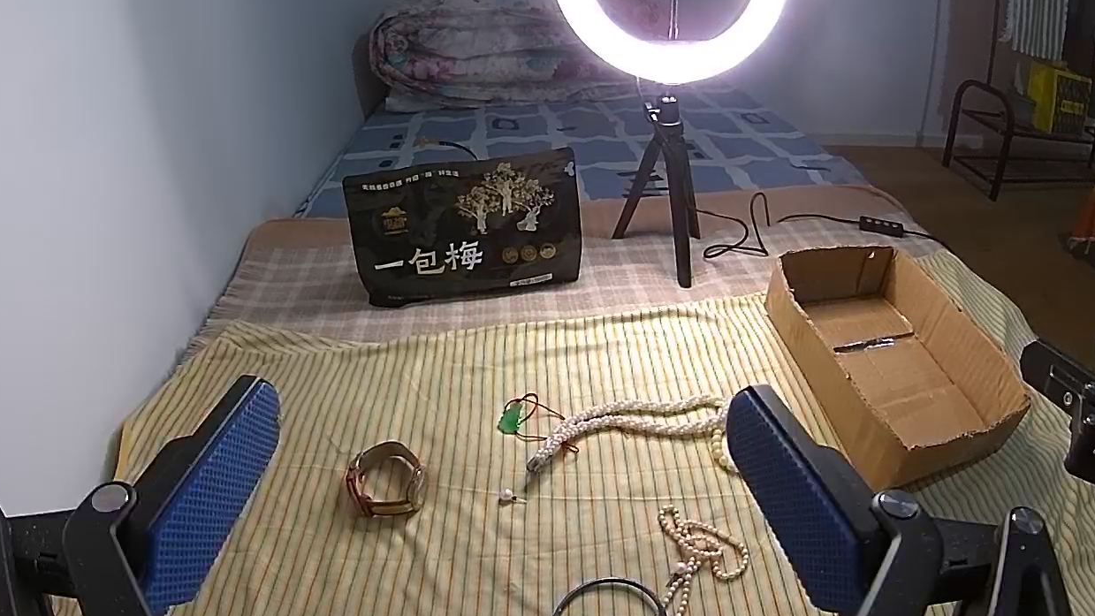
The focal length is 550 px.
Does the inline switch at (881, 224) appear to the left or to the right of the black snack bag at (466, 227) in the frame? right
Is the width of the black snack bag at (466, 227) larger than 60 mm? yes
